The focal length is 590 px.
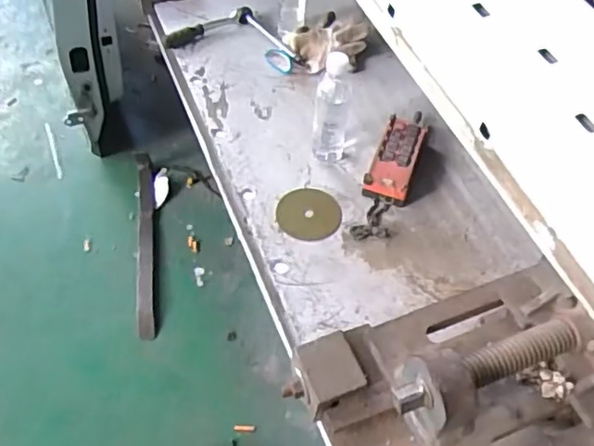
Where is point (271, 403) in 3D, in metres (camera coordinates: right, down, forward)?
(-0.057, 0.396, 1.307)

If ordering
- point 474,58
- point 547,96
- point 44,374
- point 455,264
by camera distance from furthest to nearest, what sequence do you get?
point 44,374, point 455,264, point 474,58, point 547,96

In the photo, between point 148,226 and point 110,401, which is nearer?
point 110,401

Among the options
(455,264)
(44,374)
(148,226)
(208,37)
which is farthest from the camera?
(148,226)

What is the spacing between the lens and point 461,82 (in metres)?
0.557

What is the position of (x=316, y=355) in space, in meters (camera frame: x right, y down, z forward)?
(0.025, 0.169, 0.758)

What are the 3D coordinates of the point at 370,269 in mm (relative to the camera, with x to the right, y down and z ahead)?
(110, 70, 894)

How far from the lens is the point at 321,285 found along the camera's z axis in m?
0.881

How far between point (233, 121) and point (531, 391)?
28.70 inches

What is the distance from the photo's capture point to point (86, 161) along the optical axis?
1774 millimetres

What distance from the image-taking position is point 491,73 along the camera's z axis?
20.66 inches

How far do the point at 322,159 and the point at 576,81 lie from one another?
59.3 cm

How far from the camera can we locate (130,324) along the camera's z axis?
4.679 ft

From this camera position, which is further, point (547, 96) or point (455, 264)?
point (455, 264)

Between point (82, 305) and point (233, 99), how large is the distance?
686 millimetres

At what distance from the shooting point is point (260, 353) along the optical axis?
138.8 cm

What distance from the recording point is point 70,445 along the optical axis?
49.86 inches

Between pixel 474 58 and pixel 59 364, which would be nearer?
pixel 474 58

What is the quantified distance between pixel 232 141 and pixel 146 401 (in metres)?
0.638

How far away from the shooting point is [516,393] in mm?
531

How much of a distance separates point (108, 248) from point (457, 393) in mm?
1271

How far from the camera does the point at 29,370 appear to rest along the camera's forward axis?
1.398m

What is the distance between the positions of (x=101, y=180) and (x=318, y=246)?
1.012 m
